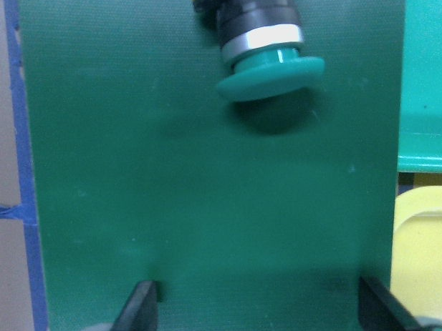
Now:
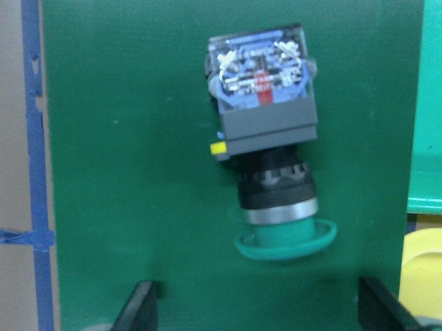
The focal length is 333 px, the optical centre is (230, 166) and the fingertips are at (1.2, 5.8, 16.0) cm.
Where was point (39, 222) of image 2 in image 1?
[27, 196]
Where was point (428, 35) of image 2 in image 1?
out of view
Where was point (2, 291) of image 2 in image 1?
out of view
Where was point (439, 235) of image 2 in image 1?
[437, 194]
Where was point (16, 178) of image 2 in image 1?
[3, 151]
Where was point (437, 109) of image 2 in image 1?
[430, 67]
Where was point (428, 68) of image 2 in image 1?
[419, 25]
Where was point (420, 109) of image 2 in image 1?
[413, 68]
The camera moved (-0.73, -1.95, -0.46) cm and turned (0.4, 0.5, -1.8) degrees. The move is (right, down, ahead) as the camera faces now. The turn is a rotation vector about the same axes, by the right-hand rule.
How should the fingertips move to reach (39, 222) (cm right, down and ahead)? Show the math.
In image 1: (27, 196)
Lens distortion: small
Without the rotation = (27, 196) rotated by (-0.4, -0.5, 1.8) degrees = (22, 192)
Disparity in y = 192 - 222 = -30 px
Pixels from centre = 192 - 166 = 26 px
Depth = (focal length * move down - pixels from centre * move ahead) / disparity = (333 * (-1.95) - 26 * (-0.46)) / (-30) = (-649.35 - (-11.96)) / (-30) = -637.39 / (-30) = 21.2 cm
Right of the camera = (x - centre x) * depth / focal length = (39 - 230) * 21.2 / 333 = -12.2 cm
Down from the camera = (y - centre y) * depth / focal length = (222 - 166) * 21.2 / 333 = 3.6 cm
From the fingertips = (right, down, depth) - fingertips = (-12.2, 3.6, 21.2) - (1.2, 5.8, 16.0) = (-13.4, -2.2, 5.2) cm
Between the fingers? no
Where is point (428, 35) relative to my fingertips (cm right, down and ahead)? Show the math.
In image 1: out of view, so can't triangulate
Depth ≈ 20.3 cm
Right of the camera = (x - centre x) * depth / focal length = (428 - 230) * 20.3 / 333 = 12.1 cm
Down from the camera = (y - centre y) * depth / focal length = (35 - 166) * 20.3 / 333 = -8.0 cm
From the fingertips = (right, down, depth) - fingertips = (12.1, -8.0, 20.3) - (1.2, 5.8, 16.0) = (10.9, -13.8, 4.3) cm
Between the fingers? no
